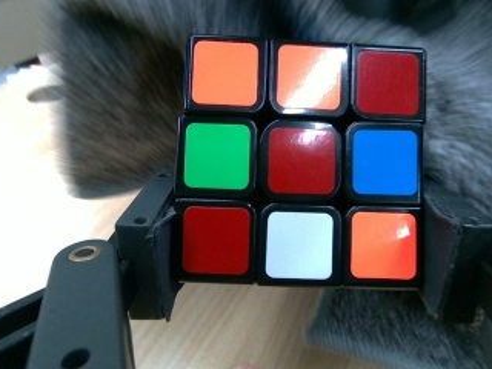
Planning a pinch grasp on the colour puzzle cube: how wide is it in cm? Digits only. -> 6.3
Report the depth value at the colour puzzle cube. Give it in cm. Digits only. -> 8.4
